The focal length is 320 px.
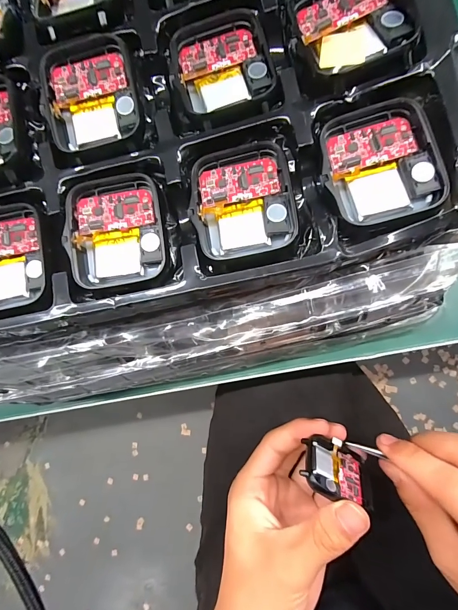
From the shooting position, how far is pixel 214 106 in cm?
12.6

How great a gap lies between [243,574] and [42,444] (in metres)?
0.981

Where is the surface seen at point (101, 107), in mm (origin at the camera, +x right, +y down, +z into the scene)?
(-52, -81, 131)

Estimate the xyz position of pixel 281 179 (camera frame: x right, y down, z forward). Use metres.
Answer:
(0.020, -0.047, 0.121)

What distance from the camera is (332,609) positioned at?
287 millimetres

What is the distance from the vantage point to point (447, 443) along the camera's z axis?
0.609 feet

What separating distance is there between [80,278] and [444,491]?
210mm

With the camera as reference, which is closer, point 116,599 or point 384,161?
point 384,161

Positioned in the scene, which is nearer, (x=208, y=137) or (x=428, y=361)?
(x=208, y=137)

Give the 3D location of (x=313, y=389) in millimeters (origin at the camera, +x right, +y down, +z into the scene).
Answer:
(75, 75, 285)

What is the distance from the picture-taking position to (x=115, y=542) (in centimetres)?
89.3

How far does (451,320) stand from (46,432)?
1.089m

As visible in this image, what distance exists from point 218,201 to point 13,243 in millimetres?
86

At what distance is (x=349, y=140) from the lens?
11.8cm

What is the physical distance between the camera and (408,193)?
0.371 ft

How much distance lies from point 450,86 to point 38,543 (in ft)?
4.122

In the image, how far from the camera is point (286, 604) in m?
0.178

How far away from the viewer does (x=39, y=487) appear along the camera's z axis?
942mm

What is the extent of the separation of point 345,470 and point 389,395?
755 mm

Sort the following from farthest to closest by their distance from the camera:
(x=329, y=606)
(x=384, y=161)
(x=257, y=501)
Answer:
(x=329, y=606)
(x=257, y=501)
(x=384, y=161)

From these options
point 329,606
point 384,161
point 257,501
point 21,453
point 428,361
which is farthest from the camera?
point 21,453

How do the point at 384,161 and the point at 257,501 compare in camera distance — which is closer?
the point at 384,161

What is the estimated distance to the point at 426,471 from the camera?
17.9 cm
